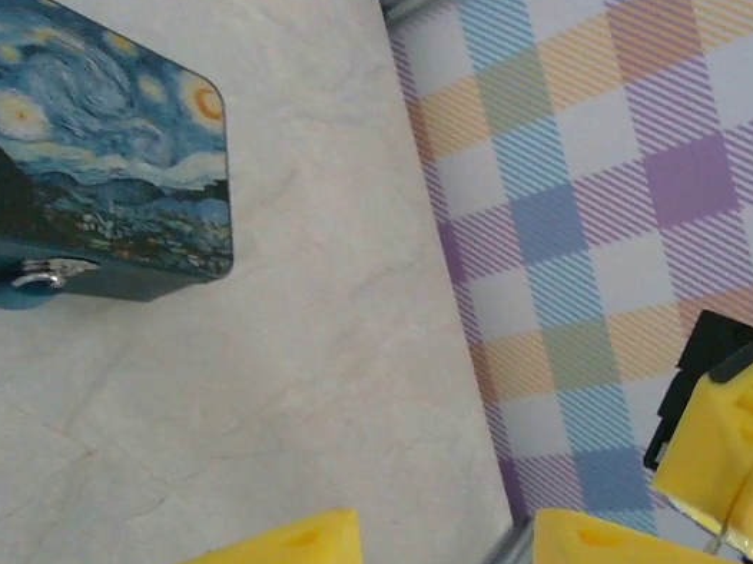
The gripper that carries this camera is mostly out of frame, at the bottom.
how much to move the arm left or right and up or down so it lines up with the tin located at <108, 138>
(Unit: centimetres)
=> left: 17.0 and up: 3.4
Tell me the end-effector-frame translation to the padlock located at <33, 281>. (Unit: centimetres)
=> left: 20.5, down: 3.0 and forward: 19.2
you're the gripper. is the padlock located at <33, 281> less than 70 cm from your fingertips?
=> Yes.
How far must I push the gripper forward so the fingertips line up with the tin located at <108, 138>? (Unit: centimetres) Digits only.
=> 22.7
